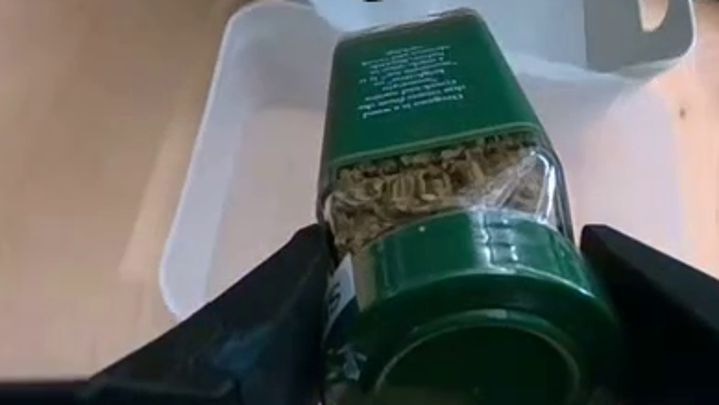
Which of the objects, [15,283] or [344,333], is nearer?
[344,333]

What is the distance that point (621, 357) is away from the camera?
83mm

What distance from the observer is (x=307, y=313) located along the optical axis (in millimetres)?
86

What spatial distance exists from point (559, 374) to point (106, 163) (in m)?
0.238

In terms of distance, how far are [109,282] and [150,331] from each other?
27 mm

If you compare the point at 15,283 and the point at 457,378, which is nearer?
the point at 457,378

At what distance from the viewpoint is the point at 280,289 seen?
82mm

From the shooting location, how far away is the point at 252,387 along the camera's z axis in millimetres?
67

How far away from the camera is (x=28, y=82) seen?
0.280 meters

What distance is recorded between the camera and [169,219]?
26.9 centimetres

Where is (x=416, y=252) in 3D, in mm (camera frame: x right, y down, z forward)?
(8, 7, 83)

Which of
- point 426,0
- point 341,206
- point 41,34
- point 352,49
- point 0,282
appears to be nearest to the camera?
point 341,206

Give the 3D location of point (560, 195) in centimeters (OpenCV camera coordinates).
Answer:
(3.3, -0.1, 9.6)

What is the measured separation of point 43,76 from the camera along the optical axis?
28.2 cm

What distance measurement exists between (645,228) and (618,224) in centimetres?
1.6

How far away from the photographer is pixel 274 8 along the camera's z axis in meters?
0.270

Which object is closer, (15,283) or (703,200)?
(15,283)

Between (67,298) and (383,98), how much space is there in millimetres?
192

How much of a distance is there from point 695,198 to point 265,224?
23.4 centimetres

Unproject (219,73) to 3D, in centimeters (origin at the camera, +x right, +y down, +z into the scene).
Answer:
(-6.4, -6.0, 27.6)

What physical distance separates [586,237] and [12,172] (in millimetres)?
249

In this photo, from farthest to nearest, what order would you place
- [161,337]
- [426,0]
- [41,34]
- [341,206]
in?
[426,0] > [41,34] > [341,206] > [161,337]

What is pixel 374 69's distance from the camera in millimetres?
123
